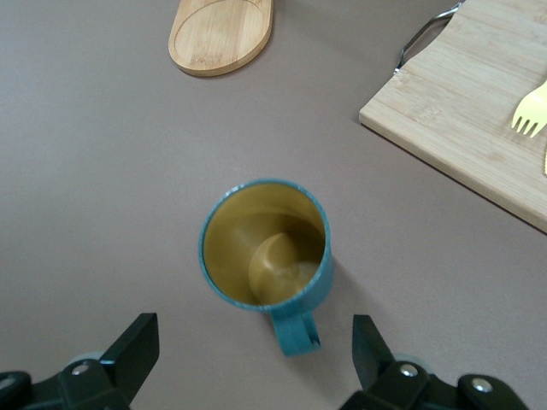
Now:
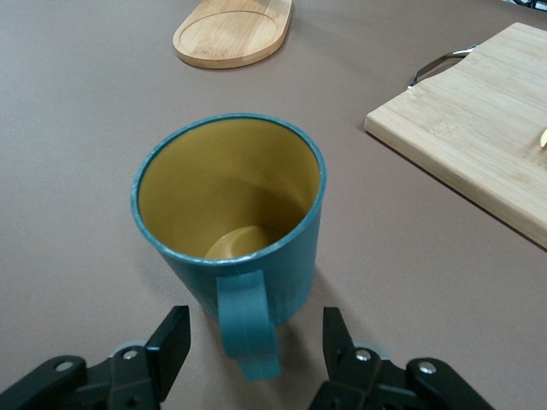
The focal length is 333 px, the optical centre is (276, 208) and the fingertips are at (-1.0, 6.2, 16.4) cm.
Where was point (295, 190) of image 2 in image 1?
[307, 213]
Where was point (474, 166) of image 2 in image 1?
[456, 152]
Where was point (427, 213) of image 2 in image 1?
[419, 198]
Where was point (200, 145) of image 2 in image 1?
[234, 205]
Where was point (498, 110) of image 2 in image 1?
[478, 85]
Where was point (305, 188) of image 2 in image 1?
[314, 214]
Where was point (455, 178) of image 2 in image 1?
[440, 164]
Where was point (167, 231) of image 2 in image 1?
[224, 270]
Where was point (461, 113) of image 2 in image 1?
[444, 94]
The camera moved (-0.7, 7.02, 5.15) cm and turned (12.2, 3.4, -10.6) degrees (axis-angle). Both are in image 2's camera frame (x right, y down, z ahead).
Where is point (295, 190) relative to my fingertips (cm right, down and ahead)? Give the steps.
In image 1: (307, 213)
Lens distortion: small
With the camera's turn undone = (307, 213) rotated by (-12.2, -3.4, 10.6) degrees = (280, 289)
Parallax in y = 289 - 190 = 99 px
Pixels from centre = 289 - 208 = 81 px
Depth = (focal length * move down - pixels from centre * move ahead) / parallax = (333 * 7.02 - 81 * 5.15) / 99 = (2337.66 - 417.15) / 99 = 1920.51 / 99 = 19.4 cm
Right of the camera = (x - centre x) * depth / focal length = (295 - 276) * 19.4 / 333 = 1.1 cm
Down from the camera = (y - centre y) * depth / focal length = (190 - 208) * 19.4 / 333 = -1.0 cm
Offset = (right, down, depth) - fingertips = (1.1, -1.0, 19.4) - (-1.0, 6.2, 16.4) = (2.1, -7.2, 3.0) cm
Between the fingers? no
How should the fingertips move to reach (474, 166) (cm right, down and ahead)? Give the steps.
In image 1: (456, 152)
Lens distortion: small
With the camera's turn undone = (456, 152) rotated by (-12.2, -3.4, 10.6) degrees = (431, 255)
Parallax in y = 255 - 166 = 89 px
Pixels from centre = 255 - 208 = 47 px
Depth = (focal length * move down - pixels from centre * move ahead) / parallax = (333 * 7.02 - 47 * 5.15) / 89 = (2337.66 - 242.05) / 89 = 2095.61 / 89 = 23.5 cm
Right of the camera ≈ 14.1 cm
Down from the camera ≈ -3.0 cm
Offset = (right, down, depth) - fingertips = (14.1, -3.0, 23.5) - (-1.0, 6.2, 16.4) = (15.1, -9.2, 7.1) cm
Between the fingers? no
